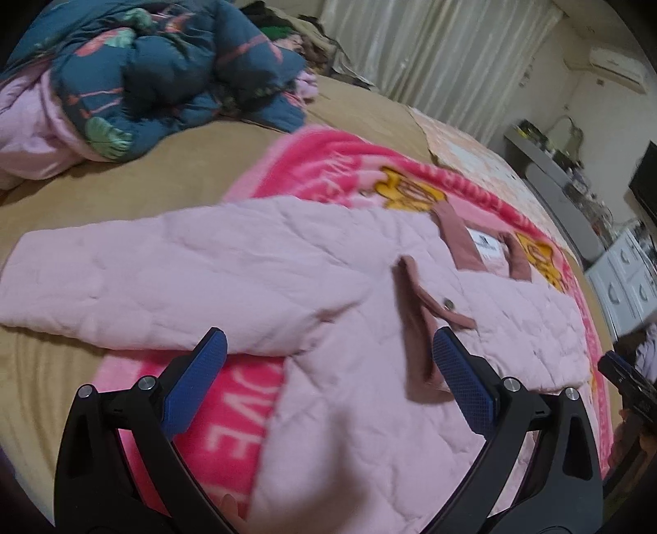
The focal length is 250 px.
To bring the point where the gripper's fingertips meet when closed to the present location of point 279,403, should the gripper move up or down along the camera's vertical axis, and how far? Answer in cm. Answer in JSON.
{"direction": "down", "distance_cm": 7.1}

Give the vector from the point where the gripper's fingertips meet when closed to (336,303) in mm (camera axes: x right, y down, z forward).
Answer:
(7, 2, 89)

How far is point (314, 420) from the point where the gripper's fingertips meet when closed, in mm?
81

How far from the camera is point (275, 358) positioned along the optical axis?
0.687ft

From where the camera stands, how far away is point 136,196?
1.007 feet

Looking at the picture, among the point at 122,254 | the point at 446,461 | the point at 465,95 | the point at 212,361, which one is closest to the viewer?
the point at 212,361

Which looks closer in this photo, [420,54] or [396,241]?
[396,241]

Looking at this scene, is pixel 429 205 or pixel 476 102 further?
pixel 476 102

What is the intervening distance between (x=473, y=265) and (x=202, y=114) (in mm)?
635

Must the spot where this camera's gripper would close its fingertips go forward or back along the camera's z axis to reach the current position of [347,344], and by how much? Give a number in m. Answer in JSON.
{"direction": "forward", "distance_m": 0.074}

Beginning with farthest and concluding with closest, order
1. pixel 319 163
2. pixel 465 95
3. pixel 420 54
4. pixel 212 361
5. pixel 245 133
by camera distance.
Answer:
pixel 465 95 → pixel 420 54 → pixel 245 133 → pixel 319 163 → pixel 212 361

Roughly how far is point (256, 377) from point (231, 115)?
2.061ft

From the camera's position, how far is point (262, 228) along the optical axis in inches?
9.78

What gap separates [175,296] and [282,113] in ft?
1.80

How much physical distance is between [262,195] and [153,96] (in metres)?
0.38

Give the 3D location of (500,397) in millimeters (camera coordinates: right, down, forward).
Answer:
(57, 45, 60)

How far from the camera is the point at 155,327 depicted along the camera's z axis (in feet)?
0.51

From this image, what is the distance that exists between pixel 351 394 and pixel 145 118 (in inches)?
24.59

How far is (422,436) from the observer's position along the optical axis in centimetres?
16.4

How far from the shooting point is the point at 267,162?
393 mm

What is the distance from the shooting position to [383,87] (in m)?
2.03

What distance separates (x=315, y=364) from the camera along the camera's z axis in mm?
188

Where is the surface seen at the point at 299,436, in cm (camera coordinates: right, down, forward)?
(-2.0, 11.9, 14.2)

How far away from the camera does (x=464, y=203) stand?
53.2 centimetres

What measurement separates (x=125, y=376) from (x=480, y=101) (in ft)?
10.03

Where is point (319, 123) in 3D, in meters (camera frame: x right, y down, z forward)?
(-0.025, -0.396, 0.648)

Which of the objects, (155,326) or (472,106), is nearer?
(155,326)
